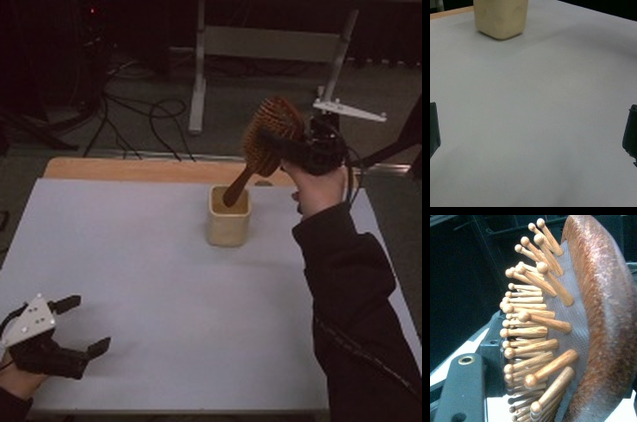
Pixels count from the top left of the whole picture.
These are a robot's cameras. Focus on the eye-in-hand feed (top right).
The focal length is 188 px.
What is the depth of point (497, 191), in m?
0.149
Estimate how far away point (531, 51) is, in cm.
33.5
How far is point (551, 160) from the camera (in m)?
0.174
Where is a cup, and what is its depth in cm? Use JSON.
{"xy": [501, 16], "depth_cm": 32.6}
